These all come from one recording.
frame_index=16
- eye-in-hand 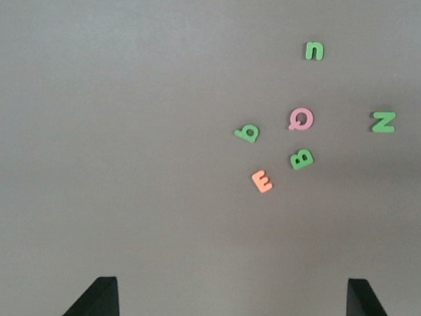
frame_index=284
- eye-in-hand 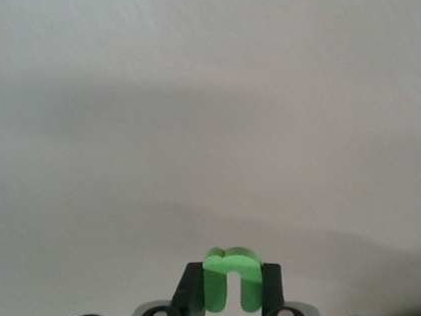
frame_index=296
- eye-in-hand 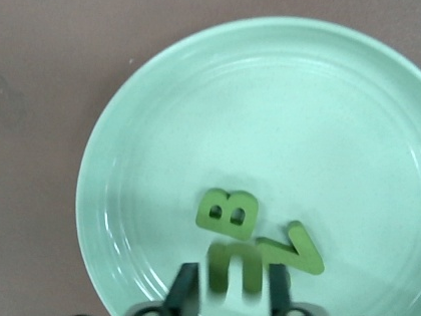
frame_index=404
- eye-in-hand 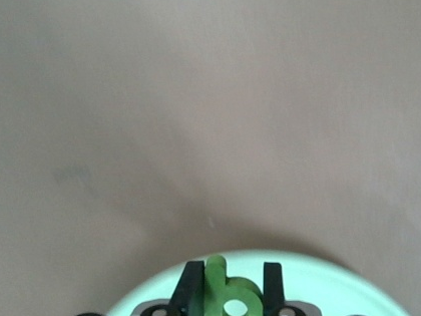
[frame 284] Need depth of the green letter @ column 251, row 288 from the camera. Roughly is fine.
0.15 m
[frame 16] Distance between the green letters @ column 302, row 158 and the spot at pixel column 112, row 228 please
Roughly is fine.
0.33 m
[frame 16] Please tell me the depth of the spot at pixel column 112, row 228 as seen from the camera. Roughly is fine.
0.65 m
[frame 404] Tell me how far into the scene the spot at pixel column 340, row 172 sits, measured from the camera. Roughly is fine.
0.20 m
